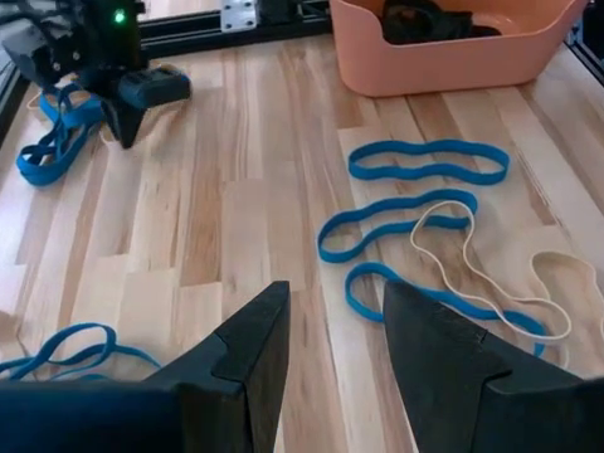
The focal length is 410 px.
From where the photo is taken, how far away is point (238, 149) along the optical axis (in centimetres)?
46.1

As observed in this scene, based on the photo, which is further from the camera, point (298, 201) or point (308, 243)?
point (298, 201)

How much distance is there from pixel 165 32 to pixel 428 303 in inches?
25.31

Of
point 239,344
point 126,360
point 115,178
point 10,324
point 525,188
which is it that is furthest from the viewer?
point 115,178

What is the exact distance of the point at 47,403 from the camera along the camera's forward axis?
0.114 feet

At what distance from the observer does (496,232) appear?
1.202ft

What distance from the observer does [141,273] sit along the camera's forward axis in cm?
37.6

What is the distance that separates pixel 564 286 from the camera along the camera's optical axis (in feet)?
1.085

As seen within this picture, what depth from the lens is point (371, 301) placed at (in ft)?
1.112

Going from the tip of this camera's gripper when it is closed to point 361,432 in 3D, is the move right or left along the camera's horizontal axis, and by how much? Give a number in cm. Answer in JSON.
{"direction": "right", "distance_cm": 3.1}

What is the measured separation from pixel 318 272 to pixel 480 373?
0.985 feet

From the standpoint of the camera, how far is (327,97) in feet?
1.637

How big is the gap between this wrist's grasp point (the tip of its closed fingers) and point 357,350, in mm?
223

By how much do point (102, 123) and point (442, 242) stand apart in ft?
1.394

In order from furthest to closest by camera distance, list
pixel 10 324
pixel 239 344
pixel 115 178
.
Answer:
pixel 115 178, pixel 10 324, pixel 239 344

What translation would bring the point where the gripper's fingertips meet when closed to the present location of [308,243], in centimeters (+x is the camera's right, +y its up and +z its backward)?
(-0.4, 0.4, -26.9)

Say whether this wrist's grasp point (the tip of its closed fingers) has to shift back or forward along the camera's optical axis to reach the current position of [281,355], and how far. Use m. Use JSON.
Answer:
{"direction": "back", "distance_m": 0.022}

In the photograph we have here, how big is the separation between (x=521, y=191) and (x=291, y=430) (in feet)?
0.988

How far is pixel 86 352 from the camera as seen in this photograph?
32.5 cm

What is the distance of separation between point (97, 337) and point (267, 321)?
317 mm

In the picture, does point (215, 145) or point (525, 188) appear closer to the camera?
point (525, 188)

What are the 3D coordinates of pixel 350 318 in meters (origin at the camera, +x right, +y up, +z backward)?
(0.040, -0.075, -0.332)

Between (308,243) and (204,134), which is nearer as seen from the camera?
(308,243)

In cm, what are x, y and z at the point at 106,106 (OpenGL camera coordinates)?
(-20.4, 12.6, -42.6)

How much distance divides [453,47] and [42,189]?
0.468m

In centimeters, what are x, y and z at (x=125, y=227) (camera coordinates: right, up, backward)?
(-17.7, -0.1, -40.9)

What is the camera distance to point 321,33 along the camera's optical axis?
58.1 centimetres
